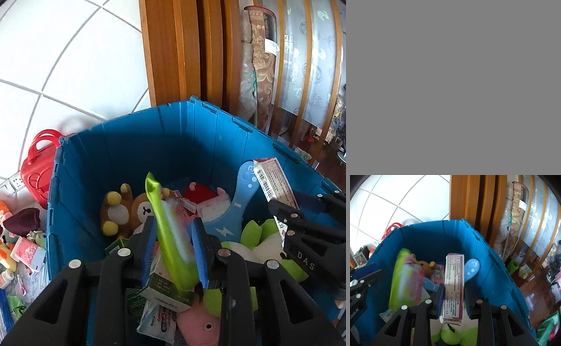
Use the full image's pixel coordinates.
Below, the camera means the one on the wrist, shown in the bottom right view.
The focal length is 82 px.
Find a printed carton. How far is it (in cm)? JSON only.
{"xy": [454, 287], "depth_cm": 11.1}
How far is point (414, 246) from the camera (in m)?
0.46
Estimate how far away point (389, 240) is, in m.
0.28
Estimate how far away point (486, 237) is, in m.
0.75
